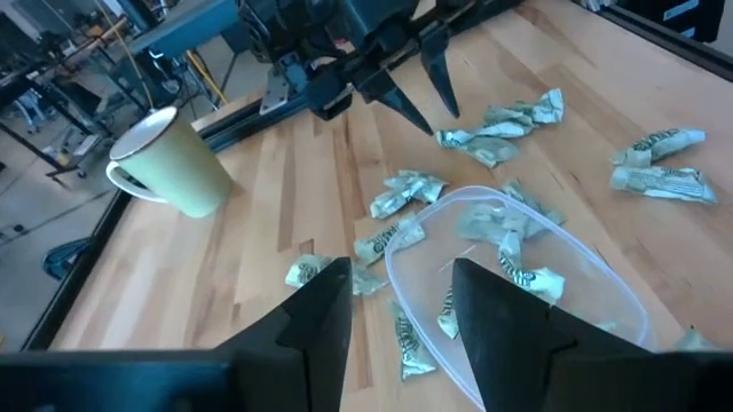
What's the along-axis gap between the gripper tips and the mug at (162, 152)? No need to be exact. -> 0.31 meters.
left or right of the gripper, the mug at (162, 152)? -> Left.
